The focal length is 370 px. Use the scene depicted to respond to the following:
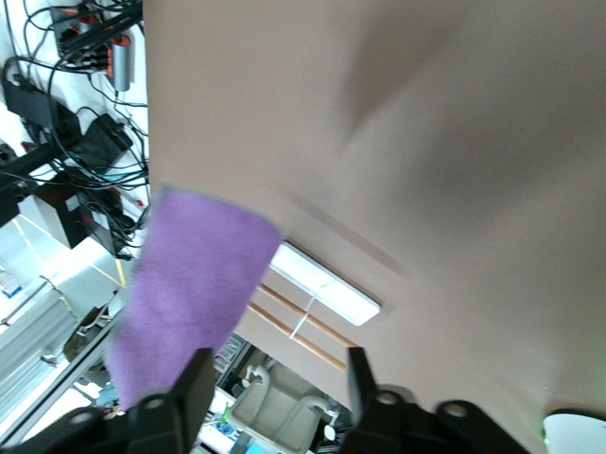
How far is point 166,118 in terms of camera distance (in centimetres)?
65.5

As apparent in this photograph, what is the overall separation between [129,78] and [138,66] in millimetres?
30

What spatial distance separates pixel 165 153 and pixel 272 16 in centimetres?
39.1

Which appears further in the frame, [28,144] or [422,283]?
[28,144]

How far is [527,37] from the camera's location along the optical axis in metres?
0.334

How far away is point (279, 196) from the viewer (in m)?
0.649

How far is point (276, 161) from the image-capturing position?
23.37 inches

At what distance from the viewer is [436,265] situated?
58.1 centimetres

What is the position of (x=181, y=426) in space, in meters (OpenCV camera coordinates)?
(-0.039, 0.062, 0.115)

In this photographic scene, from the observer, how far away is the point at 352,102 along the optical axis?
462 mm

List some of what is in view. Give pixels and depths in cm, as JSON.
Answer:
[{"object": "rack", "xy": [327, 295], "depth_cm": 77.1}, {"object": "towel", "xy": [189, 293], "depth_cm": 21.9}]

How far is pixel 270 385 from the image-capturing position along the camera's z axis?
1794mm

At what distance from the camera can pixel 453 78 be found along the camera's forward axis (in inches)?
15.23

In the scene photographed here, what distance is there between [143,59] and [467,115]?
0.507 meters

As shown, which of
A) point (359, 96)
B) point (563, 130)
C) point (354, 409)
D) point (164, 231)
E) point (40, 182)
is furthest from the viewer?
point (40, 182)

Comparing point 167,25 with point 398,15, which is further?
point 167,25

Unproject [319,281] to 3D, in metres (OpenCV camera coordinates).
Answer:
(0.029, 0.108, 0.752)

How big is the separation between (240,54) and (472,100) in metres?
0.303
